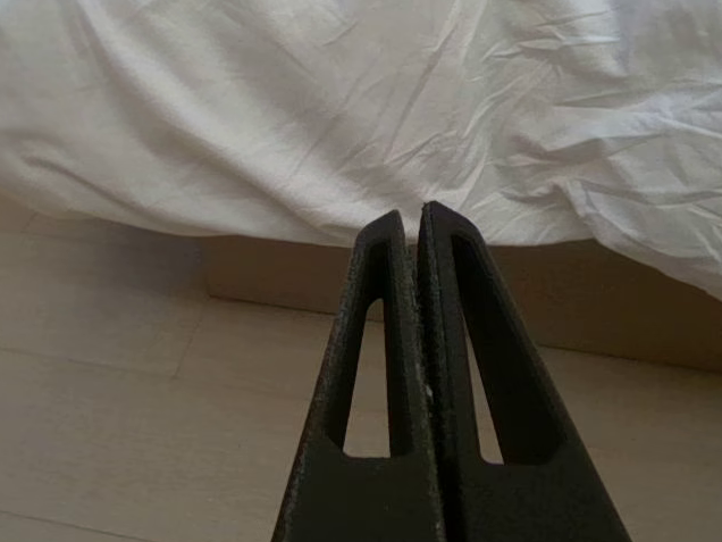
**Give the depth of the low wide bed near (643, 308) relative to the camera.**
855 mm

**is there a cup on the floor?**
no, no cup in view

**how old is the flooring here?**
The photo doesn't show how old the flooring is.

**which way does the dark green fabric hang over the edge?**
it's white, not dark green

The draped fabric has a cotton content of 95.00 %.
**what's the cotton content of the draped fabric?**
95.00 %

